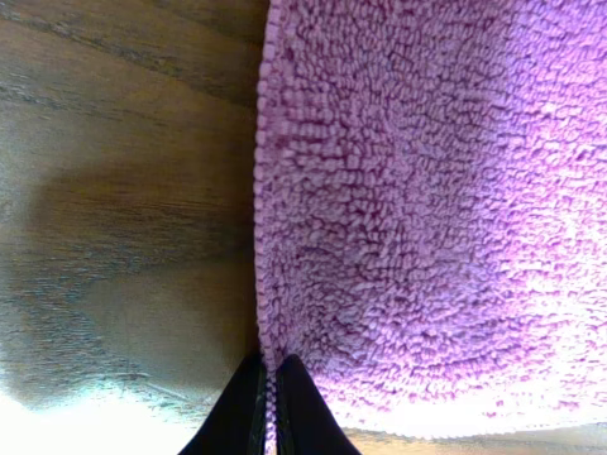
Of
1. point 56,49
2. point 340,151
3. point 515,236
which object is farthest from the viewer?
point 515,236

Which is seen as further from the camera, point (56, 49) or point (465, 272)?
point (465, 272)

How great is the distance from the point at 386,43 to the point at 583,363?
0.356ft

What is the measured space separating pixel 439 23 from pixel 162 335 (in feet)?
0.266

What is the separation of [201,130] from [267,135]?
0.012 m

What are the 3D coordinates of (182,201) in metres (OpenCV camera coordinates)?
(-0.022, -0.005, 0.074)

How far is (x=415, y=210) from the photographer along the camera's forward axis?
0.090 metres

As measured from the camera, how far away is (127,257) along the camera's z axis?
7.4cm

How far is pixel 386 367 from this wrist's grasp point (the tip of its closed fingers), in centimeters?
2.9

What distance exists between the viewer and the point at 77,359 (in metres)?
0.078

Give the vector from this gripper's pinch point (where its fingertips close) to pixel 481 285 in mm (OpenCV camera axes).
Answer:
(52, -20, 7)

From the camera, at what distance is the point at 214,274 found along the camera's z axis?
0.081 m

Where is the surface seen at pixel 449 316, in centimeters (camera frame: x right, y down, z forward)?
(3.4, 2.1, 10.1)

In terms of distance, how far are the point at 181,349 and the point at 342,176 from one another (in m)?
0.049

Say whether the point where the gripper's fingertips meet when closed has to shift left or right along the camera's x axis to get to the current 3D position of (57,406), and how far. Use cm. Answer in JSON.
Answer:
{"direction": "left", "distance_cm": 4.1}

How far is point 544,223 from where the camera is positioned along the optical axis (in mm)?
102

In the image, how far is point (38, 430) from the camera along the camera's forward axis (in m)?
0.080

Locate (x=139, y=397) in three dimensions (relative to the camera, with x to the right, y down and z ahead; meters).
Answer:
(-0.035, 0.037, 0.086)

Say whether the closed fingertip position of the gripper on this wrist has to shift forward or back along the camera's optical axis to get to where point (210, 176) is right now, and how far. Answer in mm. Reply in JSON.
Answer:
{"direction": "back", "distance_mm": 21}

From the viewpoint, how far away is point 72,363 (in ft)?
0.254

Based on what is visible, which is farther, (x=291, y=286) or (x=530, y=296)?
(x=530, y=296)

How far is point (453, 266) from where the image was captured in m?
0.097

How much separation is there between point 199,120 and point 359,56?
0.032m

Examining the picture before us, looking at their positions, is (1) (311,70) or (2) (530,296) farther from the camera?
(2) (530,296)

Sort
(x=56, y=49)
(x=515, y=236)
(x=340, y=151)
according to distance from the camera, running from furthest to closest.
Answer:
(x=515, y=236), (x=340, y=151), (x=56, y=49)

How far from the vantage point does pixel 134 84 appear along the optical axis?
64 mm

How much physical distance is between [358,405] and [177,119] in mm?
79
